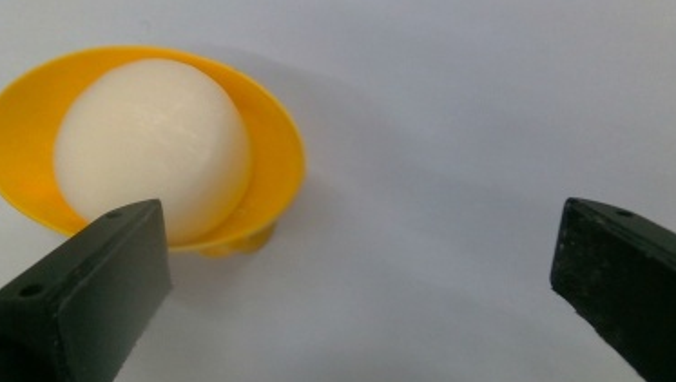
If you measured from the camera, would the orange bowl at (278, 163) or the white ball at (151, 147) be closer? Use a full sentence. Between the white ball at (151, 147) and the orange bowl at (278, 163), the nearer to the camera turns out to be the white ball.
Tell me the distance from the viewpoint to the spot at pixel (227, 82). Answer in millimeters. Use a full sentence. The spot at pixel (227, 82) lies at roughly 153 millimeters from the camera.
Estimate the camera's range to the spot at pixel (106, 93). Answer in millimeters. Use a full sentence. From where the picture was taken, the spot at pixel (106, 93) is about 135 millimeters away.
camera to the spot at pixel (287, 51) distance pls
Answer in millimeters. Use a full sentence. The spot at pixel (287, 51) lies at roughly 209 millimeters from the camera.
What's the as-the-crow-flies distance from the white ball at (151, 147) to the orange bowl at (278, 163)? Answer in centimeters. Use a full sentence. From the white ball at (151, 147) to the orange bowl at (278, 163) it is 4.7 centimeters.
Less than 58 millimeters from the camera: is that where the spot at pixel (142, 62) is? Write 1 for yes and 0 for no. 0
